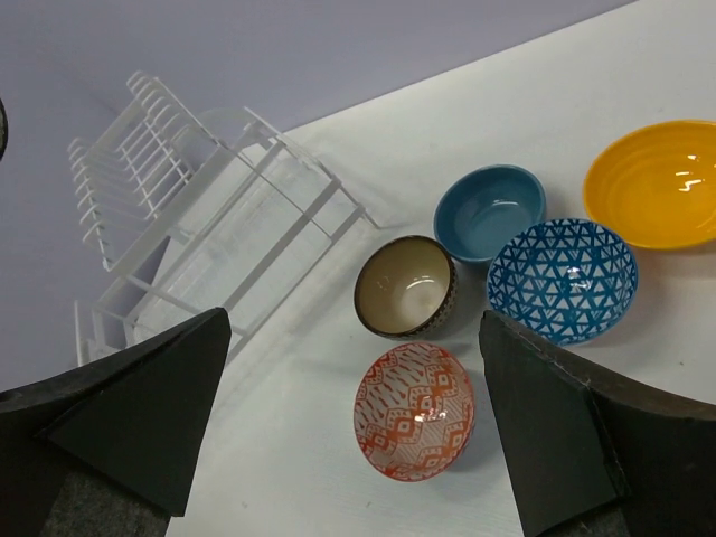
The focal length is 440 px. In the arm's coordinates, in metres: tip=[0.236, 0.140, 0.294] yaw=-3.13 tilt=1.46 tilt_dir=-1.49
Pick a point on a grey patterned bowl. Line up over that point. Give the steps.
Grey patterned bowl: pixel (406, 285)
Where the gripper would land: (555, 451)
Offset right in the image ≈ -0.119 m
Offset up in the image ≈ 0.182 m
Image right, in the arm's axes = (cos(yaw), sin(yaw)) = (cos(-3.13), sin(-3.13)) = (-1.000, -0.012)
Image up, in the arm's axes = (-sin(yaw), cos(yaw)) = (0.012, -1.000)
Move = offset right · image right + offset up · image up = -0.119 · (-1.000, -0.012) + 0.182 · (0.012, -1.000) = (0.121, -0.181) m
Goal = tip + move = (0.236, 0.140) + (0.121, -0.181) = (0.357, -0.041) m
Distance to move = √(0.121² + (-0.181)²) = 0.218 m
Lined up already (within 0.02 m)? 0.218 ≥ 0.02, so no
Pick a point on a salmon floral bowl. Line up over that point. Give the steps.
Salmon floral bowl: pixel (414, 411)
Where the gripper would land: (555, 451)
Offset right in the image ≈ -0.119 m
Offset up in the image ≈ 0.045 m
Image right, in the arm's axes = (cos(yaw), sin(yaw)) = (cos(-3.13), sin(-3.13)) = (-1.000, -0.012)
Image up, in the arm's axes = (-sin(yaw), cos(yaw)) = (0.012, -1.000)
Move = offset right · image right + offset up · image up = -0.119 · (-1.000, -0.012) + 0.045 · (0.012, -1.000) = (0.120, -0.044) m
Goal = tip + move = (0.236, 0.140) + (0.120, -0.044) = (0.356, 0.096) m
Distance to move = √(0.120² + (-0.044)²) = 0.128 m
Lined up already (within 0.02 m)? 0.128 ≥ 0.02, so no
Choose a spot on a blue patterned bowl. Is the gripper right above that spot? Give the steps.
Blue patterned bowl: pixel (563, 279)
Where the gripper would land: (555, 451)
Offset right in the image ≈ 0.041 m
Offset up in the image ≈ 0.145 m
Image right, in the arm's axes = (cos(yaw), sin(yaw)) = (cos(-3.13), sin(-3.13)) = (-1.000, -0.012)
Image up, in the arm's axes = (-sin(yaw), cos(yaw)) = (0.012, -1.000)
Move = offset right · image right + offset up · image up = 0.041 · (-1.000, -0.012) + 0.145 · (0.012, -1.000) = (-0.039, -0.145) m
Goal = tip + move = (0.236, 0.140) + (-0.039, -0.145) = (0.197, -0.005) m
Distance to move = √((-0.039)² + (-0.145)²) = 0.150 m
Lined up (within 0.02 m)? 0.150 ≥ 0.02, so no
